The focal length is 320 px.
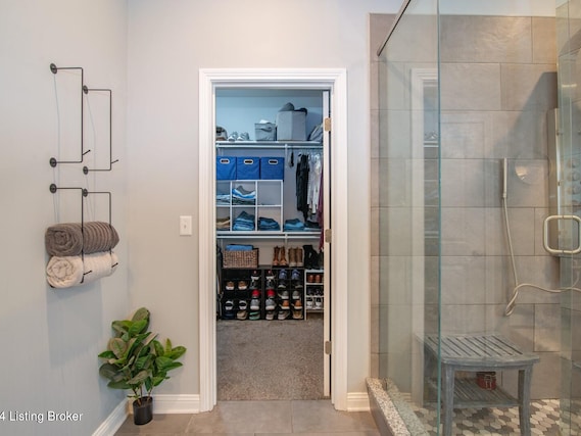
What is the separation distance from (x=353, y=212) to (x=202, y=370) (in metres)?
1.29

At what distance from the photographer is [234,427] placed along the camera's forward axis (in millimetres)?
1741

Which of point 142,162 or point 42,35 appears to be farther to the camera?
point 142,162

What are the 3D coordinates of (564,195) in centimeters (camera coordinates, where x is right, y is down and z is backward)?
(108, -9, -124)

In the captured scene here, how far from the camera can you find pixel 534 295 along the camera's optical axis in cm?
155

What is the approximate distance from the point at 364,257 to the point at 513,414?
0.97 m

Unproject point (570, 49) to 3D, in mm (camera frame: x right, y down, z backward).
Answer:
(997, -600, -1118)

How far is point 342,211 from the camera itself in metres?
1.89

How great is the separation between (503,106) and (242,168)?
8.40ft

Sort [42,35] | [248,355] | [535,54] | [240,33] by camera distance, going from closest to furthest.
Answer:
1. [42,35]
2. [535,54]
3. [240,33]
4. [248,355]

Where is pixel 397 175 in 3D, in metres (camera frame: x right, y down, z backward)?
(0.57, -0.23, -1.68)

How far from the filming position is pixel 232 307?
3.56 meters

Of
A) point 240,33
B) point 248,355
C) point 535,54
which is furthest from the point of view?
point 248,355

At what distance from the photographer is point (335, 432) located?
1705 mm

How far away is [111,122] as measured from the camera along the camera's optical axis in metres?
1.71

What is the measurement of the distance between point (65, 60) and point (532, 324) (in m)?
2.44

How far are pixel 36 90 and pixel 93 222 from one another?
560 millimetres

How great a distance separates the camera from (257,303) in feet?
11.8

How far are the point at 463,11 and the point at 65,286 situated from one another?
6.72 ft

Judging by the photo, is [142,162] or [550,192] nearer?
[550,192]

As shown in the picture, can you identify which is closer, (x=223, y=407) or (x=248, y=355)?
(x=223, y=407)

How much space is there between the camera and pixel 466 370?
1.34 m

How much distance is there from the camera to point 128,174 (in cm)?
190
